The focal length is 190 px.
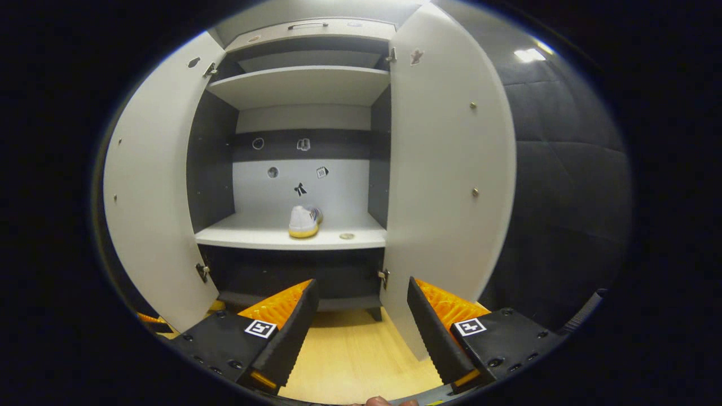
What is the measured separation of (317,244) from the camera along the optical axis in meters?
0.331

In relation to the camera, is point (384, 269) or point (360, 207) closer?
point (384, 269)

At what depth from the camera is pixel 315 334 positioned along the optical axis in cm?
34.4

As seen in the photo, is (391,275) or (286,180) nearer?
(391,275)

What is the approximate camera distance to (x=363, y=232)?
41.2 centimetres

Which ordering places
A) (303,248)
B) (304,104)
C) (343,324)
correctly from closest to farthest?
(303,248)
(343,324)
(304,104)

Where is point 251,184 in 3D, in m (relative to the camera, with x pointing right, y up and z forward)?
(-0.395, 0.091, 0.552)

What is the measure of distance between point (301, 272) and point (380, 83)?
656mm

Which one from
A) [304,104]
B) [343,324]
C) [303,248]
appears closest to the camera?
[303,248]

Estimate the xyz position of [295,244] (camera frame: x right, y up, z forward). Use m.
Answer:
(-0.126, -0.081, 0.322)

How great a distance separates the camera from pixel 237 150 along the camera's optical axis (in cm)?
50.9

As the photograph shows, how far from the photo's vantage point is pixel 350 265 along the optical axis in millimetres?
551

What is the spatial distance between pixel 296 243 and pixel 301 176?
0.346 meters

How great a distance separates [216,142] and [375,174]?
516 mm

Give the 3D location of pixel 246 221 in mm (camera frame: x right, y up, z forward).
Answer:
(-343, -48, 453)

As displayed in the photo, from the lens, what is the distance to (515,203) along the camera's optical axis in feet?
1.914

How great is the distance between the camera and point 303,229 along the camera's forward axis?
350 millimetres

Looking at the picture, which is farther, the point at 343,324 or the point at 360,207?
the point at 360,207

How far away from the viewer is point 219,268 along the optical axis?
35.7 centimetres

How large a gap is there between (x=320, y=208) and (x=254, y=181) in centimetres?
26.8

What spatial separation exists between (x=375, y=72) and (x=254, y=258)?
73.4 centimetres

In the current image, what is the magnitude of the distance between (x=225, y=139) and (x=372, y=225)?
56.8 centimetres

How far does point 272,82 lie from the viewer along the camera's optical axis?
32.3 cm
